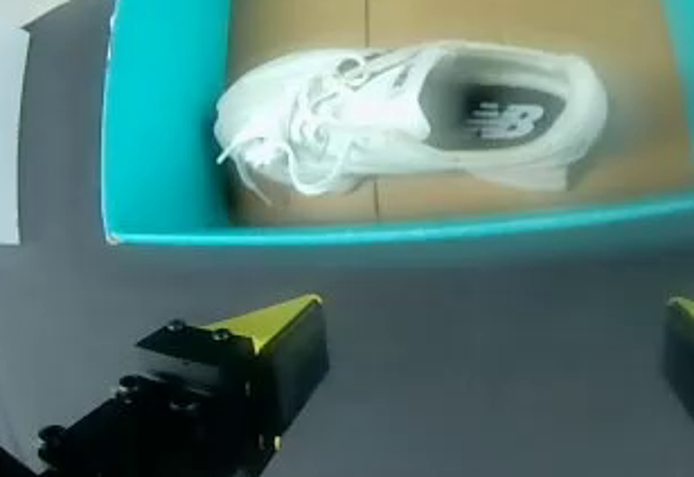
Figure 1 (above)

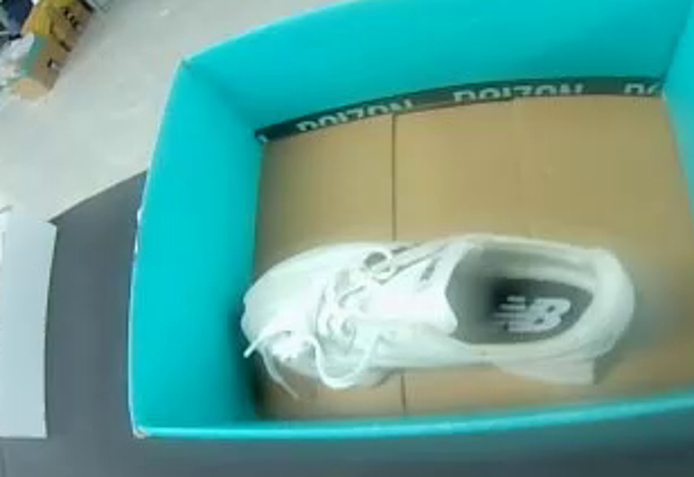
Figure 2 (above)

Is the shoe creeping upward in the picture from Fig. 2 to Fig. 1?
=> yes
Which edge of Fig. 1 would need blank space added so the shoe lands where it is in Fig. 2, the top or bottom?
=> top
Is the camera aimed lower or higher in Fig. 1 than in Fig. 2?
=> lower
